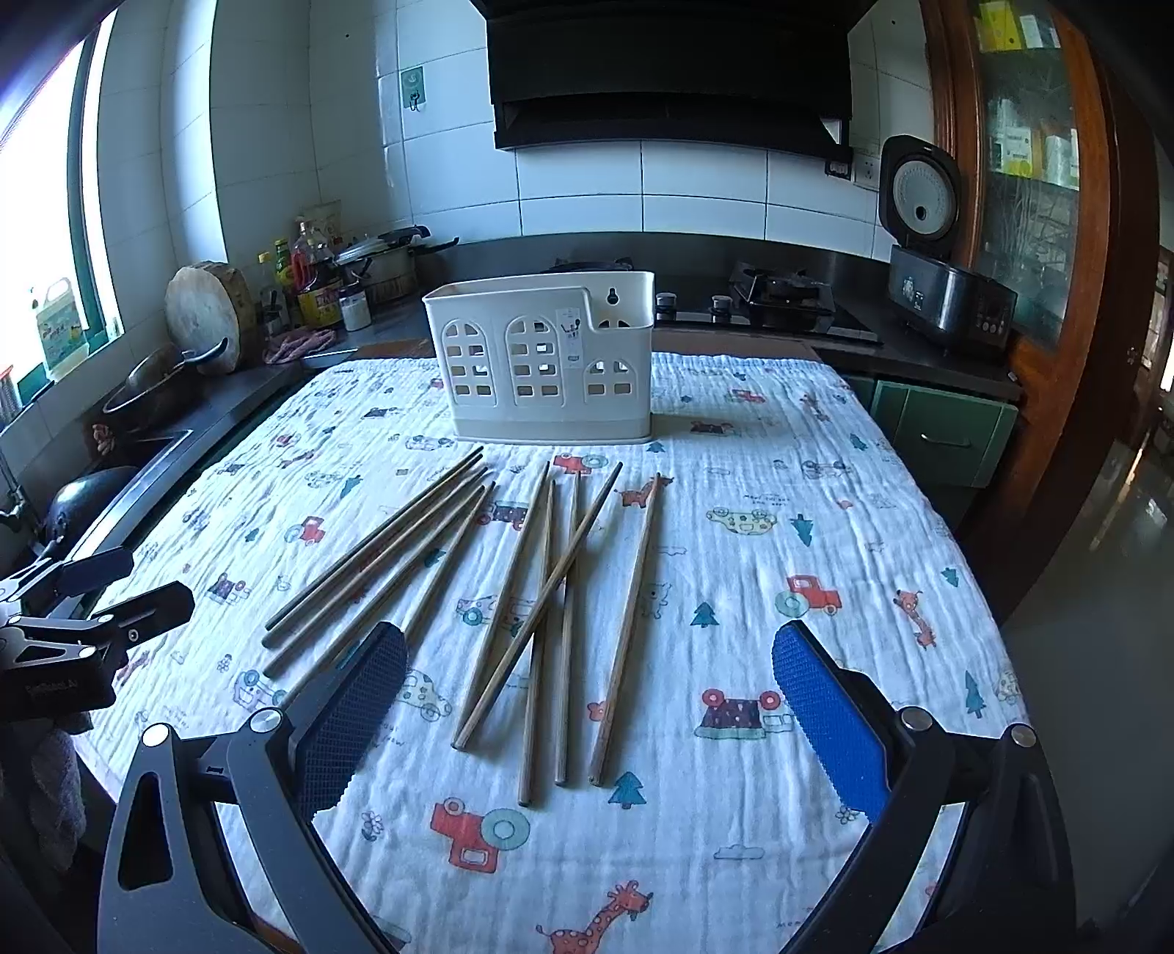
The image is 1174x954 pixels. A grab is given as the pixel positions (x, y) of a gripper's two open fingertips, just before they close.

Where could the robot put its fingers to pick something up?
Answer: [[612, 590], [659, 595]]

